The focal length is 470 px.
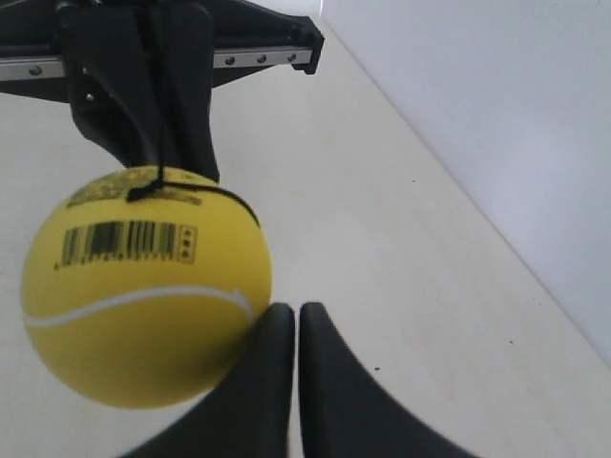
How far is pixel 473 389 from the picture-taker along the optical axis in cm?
25.9

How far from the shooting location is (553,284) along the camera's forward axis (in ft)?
1.032

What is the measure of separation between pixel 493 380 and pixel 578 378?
0.054m

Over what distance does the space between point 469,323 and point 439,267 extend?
50 millimetres

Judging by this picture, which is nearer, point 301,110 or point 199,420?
point 199,420

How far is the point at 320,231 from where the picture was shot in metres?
0.351

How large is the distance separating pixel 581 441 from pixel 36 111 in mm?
480

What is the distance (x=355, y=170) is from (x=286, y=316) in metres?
0.332

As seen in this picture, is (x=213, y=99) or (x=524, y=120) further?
(x=213, y=99)

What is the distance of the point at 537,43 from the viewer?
0.322 metres

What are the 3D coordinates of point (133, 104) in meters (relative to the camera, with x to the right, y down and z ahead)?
(-0.048, -0.029, 0.132)

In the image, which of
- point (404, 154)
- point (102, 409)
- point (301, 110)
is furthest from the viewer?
point (301, 110)

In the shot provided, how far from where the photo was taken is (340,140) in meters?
0.470

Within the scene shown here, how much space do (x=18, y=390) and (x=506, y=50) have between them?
37.3 cm

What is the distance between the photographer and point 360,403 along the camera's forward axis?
73mm

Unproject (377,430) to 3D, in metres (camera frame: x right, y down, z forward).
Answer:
(0.010, 0.030, 0.065)

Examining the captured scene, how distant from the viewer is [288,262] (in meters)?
0.318

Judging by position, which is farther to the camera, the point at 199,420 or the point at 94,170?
the point at 94,170

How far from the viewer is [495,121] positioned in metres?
0.365

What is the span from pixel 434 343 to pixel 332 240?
0.334 ft

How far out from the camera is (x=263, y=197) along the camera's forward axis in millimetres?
374

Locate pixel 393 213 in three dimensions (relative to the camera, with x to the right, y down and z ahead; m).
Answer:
(0.073, 0.003, 0.382)

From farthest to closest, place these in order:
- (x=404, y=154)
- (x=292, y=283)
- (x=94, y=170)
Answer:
(x=404, y=154) → (x=94, y=170) → (x=292, y=283)
